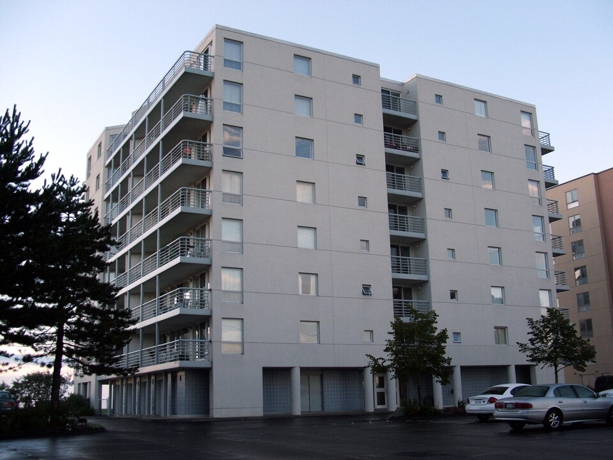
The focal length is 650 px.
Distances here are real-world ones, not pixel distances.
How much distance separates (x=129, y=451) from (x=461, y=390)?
93.5ft

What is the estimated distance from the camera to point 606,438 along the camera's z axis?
16266mm

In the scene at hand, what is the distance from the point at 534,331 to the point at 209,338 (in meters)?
20.0

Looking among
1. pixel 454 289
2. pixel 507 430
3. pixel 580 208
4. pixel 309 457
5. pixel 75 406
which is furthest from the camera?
pixel 580 208

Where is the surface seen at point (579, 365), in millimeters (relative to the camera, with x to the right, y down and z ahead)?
(15395, 7652, 36844)

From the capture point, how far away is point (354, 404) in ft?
121

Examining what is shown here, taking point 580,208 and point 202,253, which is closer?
point 202,253

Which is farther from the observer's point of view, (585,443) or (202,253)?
(202,253)

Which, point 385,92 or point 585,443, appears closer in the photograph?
point 585,443

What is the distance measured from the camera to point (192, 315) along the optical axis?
33.5 m

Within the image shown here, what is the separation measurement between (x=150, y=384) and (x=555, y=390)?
1034 inches

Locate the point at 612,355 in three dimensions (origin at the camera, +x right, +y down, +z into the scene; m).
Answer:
(27.61, 11.34, 59.03)

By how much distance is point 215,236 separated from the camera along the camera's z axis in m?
33.9

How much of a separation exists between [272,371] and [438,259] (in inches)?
504

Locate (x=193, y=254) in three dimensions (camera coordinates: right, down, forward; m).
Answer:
(-6.07, 1.32, 34.97)

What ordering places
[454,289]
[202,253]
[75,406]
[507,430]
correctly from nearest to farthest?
[507,430] → [202,253] → [454,289] → [75,406]

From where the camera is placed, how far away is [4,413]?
79.6 feet

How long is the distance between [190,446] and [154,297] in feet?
92.4

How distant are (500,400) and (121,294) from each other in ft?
105

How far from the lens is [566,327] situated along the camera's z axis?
37500 millimetres

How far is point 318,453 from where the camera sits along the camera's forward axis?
14531 mm

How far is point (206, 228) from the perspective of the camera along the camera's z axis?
35.7m

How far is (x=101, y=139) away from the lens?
56906 millimetres
